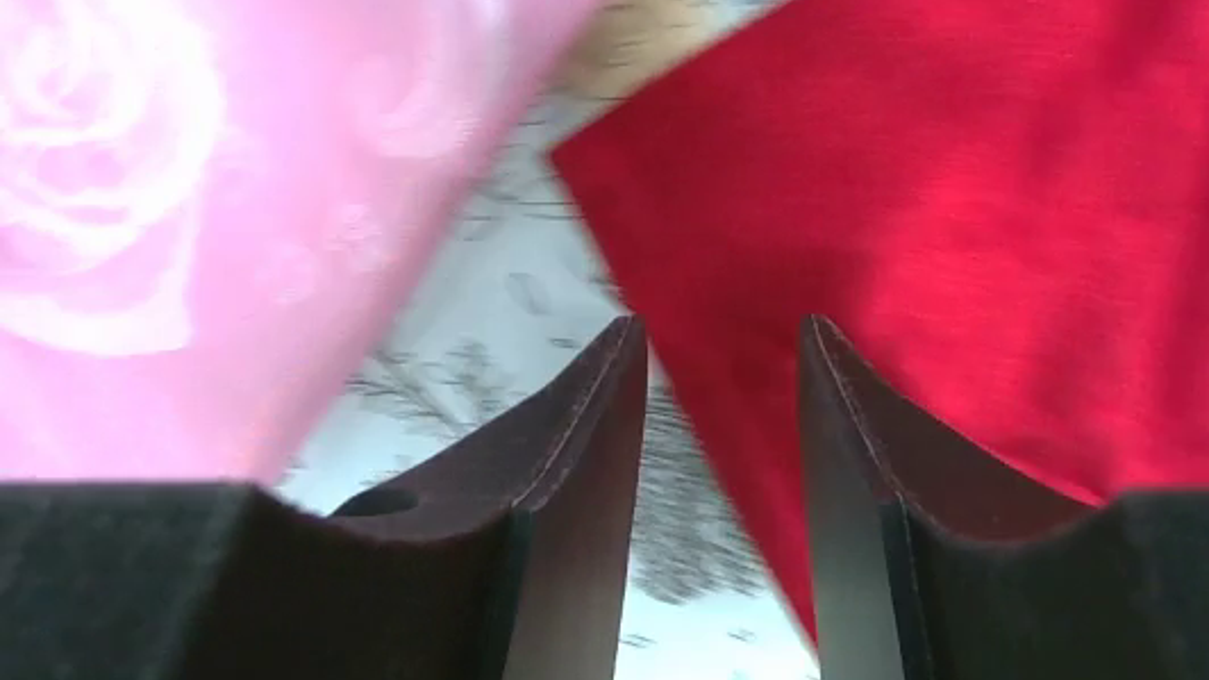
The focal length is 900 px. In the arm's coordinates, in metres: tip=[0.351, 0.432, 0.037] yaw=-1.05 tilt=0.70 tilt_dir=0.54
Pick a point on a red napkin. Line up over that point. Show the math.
Red napkin: pixel (1103, 151)
Where the gripper would land: (721, 315)
Error right in the image ~ 0.067 m
Error up in the image ~ 0.031 m
Image right, in the arm's axes = (cos(yaw), sin(yaw)) = (cos(-1.05), sin(-1.05)) = (0.498, -0.867)
Image up, in the arm's axes = (-sin(yaw), cos(yaw)) = (0.867, 0.498)
Move = error right * image right + error up * image up = 0.067 * (0.498, -0.867) + 0.031 * (0.867, 0.498) = (0.060, -0.043) m
New position = tip + move = (0.351, 0.432) + (0.060, -0.043) = (0.411, 0.389) m
Distance to move = sqrt(0.060**2 + (-0.043)**2) = 0.074 m
Lined up to begin with (within 0.02 m)? 0.074 >= 0.02, so no
